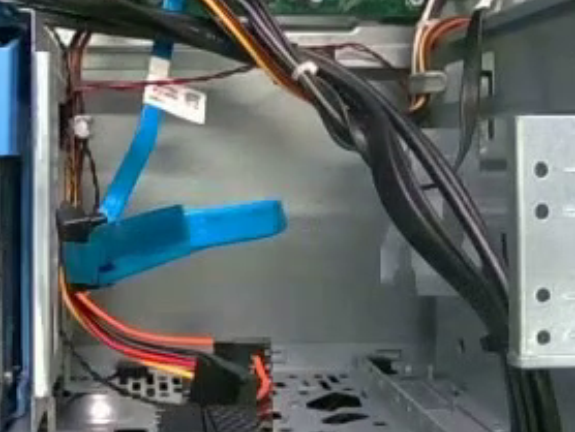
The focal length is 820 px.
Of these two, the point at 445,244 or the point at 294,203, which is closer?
the point at 445,244

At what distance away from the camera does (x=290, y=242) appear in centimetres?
36.4

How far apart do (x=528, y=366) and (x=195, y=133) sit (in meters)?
0.19

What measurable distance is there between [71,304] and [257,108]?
0.454ft

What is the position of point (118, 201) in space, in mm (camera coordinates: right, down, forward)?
(-58, -5, 281)

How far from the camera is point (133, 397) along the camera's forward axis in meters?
0.29

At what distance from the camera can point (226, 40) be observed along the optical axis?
0.942 feet

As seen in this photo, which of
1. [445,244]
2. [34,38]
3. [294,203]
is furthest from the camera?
[294,203]

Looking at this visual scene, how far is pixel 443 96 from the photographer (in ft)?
1.07

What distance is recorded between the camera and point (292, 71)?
0.28m

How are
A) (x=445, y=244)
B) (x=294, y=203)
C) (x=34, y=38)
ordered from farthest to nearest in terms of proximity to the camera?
(x=294, y=203) > (x=445, y=244) > (x=34, y=38)

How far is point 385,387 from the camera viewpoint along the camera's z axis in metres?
0.33

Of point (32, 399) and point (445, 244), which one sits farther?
point (445, 244)

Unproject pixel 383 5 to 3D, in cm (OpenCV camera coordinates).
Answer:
(4.0, -8.9, 34.8)

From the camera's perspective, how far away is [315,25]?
1.149ft

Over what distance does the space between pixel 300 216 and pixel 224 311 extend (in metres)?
0.05

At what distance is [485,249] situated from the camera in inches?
9.87

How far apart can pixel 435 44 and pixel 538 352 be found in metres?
0.16

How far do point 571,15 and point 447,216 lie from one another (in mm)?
69

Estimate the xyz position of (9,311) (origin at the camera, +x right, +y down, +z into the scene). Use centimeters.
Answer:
(-7.0, 2.4, 20.4)

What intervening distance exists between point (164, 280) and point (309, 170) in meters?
0.08

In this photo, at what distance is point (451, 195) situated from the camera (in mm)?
263
